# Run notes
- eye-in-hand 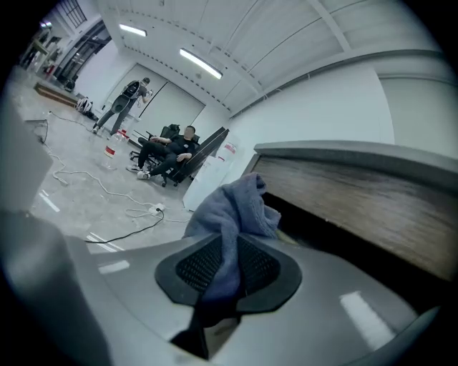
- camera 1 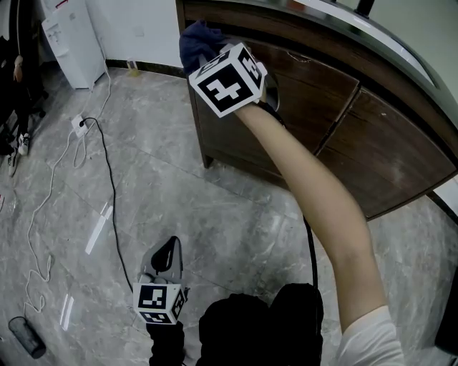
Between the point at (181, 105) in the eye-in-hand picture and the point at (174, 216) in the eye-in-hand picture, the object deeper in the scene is the point at (181, 105) in the eye-in-hand picture.
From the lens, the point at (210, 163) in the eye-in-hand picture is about 1.42 meters away.
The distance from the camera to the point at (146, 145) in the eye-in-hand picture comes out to 1.29 meters.
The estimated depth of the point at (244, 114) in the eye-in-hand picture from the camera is 2.53 meters.
